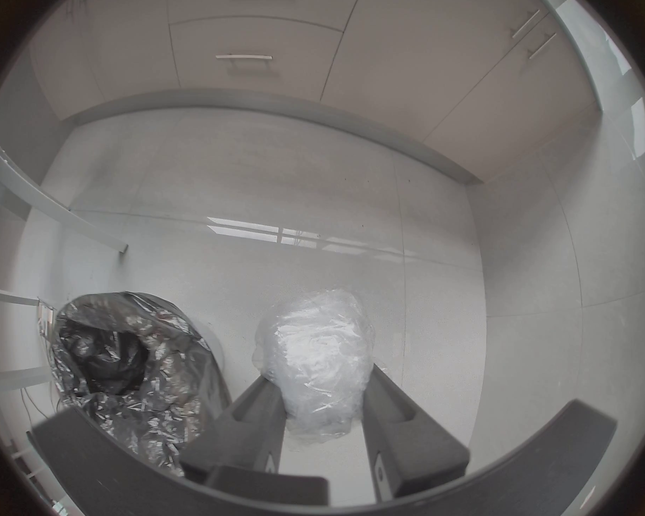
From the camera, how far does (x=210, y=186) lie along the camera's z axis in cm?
45.5

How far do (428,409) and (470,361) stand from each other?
0.260 meters

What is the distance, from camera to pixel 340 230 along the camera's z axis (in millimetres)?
517

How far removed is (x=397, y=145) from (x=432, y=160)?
166 mm

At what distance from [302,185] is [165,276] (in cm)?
45.5

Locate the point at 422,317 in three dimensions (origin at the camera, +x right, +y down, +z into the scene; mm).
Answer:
(313, 183, 508)

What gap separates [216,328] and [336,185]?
1.726 ft

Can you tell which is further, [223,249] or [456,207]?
[456,207]

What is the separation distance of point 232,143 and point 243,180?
6.83 inches

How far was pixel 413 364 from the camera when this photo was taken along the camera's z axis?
45.6 cm

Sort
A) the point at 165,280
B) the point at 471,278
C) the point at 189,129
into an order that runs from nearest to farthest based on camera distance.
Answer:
the point at 165,280, the point at 189,129, the point at 471,278

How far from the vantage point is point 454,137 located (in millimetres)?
459

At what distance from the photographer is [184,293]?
363 mm

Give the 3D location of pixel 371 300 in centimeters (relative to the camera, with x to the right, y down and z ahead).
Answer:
(13.4, 11.6, 48.0)

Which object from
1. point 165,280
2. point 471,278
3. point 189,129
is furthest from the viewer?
point 471,278

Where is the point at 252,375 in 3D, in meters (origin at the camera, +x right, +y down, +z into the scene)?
(-0.159, 0.268, 0.353)

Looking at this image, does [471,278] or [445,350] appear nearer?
[445,350]

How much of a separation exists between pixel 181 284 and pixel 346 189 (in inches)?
21.30

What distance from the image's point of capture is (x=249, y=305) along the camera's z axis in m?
0.399

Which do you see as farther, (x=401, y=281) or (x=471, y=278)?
(x=471, y=278)

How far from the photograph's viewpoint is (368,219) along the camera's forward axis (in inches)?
21.83

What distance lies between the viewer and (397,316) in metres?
0.486

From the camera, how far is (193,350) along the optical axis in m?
0.148
